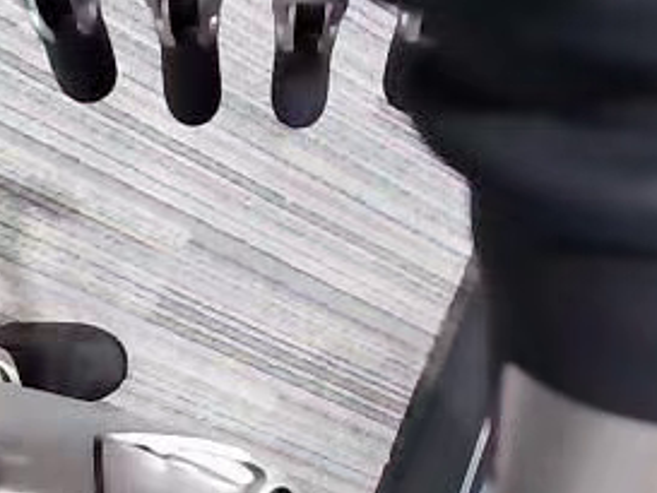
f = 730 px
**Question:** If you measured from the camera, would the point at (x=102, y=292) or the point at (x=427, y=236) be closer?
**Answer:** The point at (x=102, y=292)

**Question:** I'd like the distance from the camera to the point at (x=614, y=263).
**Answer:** 6.2 centimetres

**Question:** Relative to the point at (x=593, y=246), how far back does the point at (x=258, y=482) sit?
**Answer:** 11.1 centimetres

